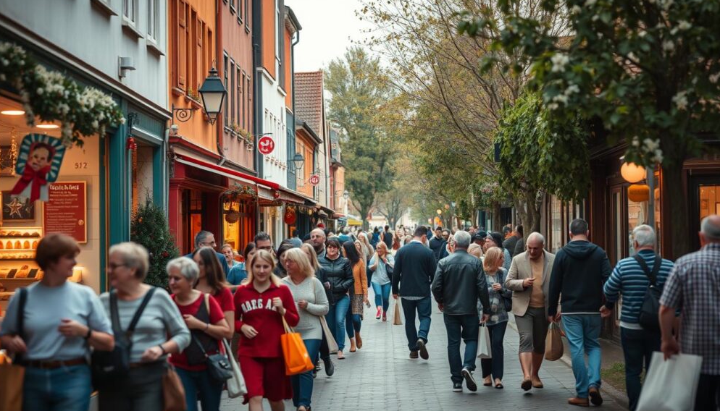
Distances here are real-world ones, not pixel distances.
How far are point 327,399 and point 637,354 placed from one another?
144 inches

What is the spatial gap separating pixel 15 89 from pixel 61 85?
692 millimetres

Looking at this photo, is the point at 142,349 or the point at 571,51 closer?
the point at 142,349

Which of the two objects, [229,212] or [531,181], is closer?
[531,181]

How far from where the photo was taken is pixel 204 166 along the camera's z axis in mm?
16302

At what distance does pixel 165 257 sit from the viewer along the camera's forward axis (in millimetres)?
14437

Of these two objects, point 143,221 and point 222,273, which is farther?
point 143,221

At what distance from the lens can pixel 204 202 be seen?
2238 centimetres

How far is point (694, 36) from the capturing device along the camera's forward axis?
7337mm

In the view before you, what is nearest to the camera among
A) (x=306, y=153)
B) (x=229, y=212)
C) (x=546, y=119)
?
(x=546, y=119)

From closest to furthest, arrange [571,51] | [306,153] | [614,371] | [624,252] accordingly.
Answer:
[571,51], [614,371], [624,252], [306,153]

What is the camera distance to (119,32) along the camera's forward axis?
44.6 ft

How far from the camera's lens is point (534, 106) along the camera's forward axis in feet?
54.3

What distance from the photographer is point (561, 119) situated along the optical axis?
25.2 ft

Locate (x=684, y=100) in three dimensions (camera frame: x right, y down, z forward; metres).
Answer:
(2.34, -0.76, 7.27)

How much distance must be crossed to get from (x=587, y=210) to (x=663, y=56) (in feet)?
33.5

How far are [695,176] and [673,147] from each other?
20.7 feet

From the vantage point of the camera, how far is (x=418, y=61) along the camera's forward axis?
2326 centimetres

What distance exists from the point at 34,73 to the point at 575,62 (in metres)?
4.07

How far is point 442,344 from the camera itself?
56.5 ft

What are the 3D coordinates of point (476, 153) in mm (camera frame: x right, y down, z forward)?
(3222, -1436, 27945)

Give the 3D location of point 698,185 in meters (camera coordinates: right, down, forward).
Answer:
(4.68, -0.28, 13.92)

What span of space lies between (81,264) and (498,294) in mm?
5292
